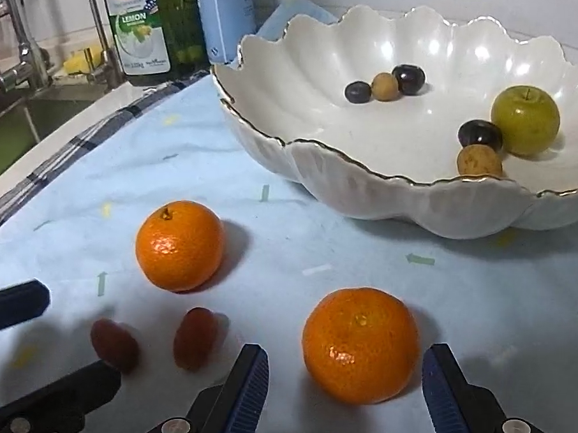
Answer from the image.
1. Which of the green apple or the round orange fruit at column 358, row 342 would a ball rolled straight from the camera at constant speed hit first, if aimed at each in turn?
the round orange fruit
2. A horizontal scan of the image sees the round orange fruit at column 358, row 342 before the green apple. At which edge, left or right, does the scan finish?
right
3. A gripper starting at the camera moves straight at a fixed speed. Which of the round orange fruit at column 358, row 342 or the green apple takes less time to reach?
the round orange fruit
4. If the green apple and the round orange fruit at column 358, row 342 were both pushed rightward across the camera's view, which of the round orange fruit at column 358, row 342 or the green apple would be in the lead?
the green apple
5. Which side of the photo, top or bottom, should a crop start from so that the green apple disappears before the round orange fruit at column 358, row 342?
top
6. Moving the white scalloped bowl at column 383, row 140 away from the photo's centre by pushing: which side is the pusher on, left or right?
left
